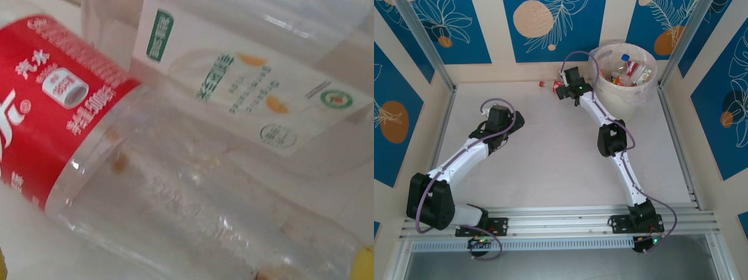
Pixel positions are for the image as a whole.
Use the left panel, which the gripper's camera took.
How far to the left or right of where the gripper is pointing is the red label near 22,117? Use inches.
1.9 in left
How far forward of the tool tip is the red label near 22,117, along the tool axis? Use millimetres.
Around 30 mm
